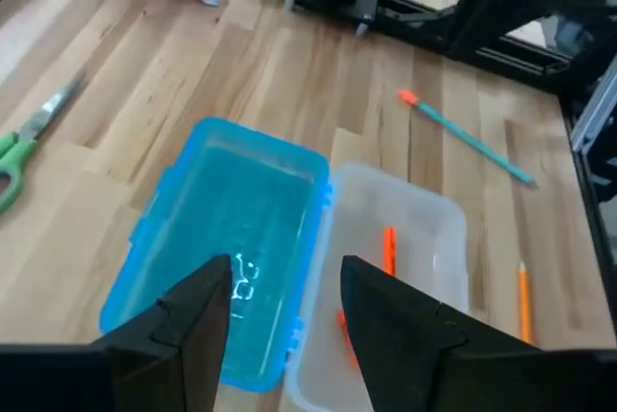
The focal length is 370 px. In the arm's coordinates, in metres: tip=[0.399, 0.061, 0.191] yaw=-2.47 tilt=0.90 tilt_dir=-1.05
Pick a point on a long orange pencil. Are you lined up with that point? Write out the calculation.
Long orange pencil: at (523, 282)
Going straight down, the gripper lands at: (226, 368)
Gap right in the image ≈ 0.297 m
Gap up in the image ≈ 0.084 m
Image right, in the arm's axes = (cos(yaw), sin(yaw)) = (cos(-2.47), sin(-2.47)) = (-0.783, -0.622)
Image up, in the arm's axes = (-sin(yaw), cos(yaw)) = (0.622, -0.783)
Move = gap right × image right + gap up × image up = 0.297 × (-0.783, -0.622) + 0.084 × (0.622, -0.783) = (-0.180, -0.251) m
Goal = tip + move = (0.399, 0.061) + (-0.180, -0.251) = (0.219, -0.190) m
Length of the move = √((-0.180)² + (-0.251)²) = 0.309 m
Lined up (within 0.02 m)? 0.309 ≥ 0.02, so no
